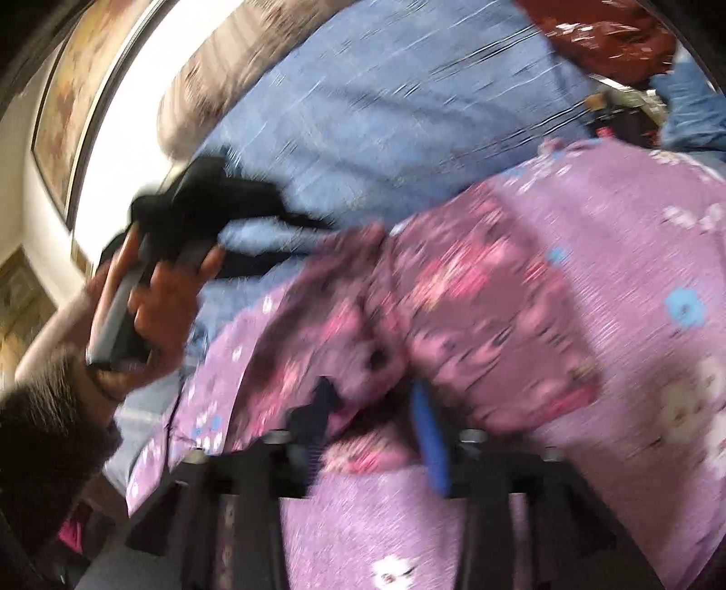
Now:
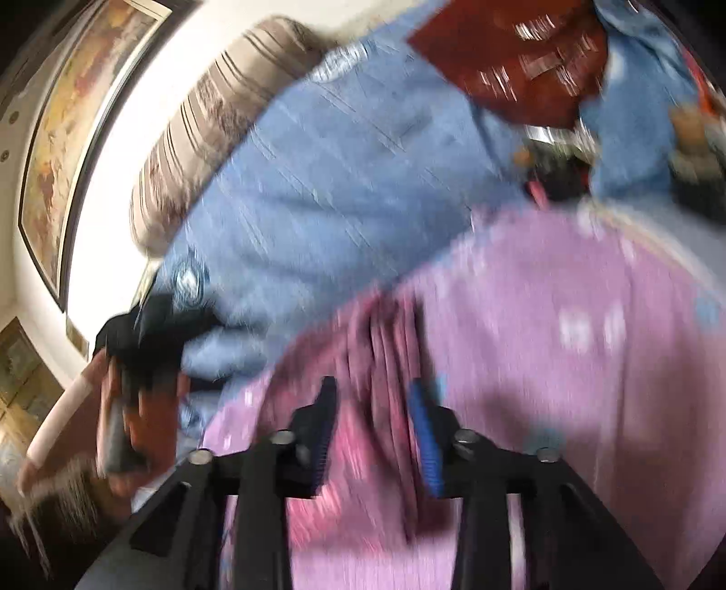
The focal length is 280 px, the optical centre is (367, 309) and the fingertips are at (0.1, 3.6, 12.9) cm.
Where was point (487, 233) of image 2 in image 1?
[559, 154]
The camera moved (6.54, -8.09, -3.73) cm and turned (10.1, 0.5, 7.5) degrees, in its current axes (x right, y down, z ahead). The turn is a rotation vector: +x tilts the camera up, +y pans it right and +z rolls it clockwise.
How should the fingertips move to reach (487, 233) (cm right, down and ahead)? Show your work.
Match in image 1: (559, 154)
Lens distortion: too large to triangulate
Depth by eye ≈ 30.6 cm
Right of the camera ≈ 14.5 cm
Down from the camera ≈ -9.2 cm
From the fingertips = (right, down, depth) - fingertips = (14.5, -9.2, 30.6) - (0.1, 3.6, 12.9) = (14.4, -12.8, 17.7) cm
Between the fingers? no
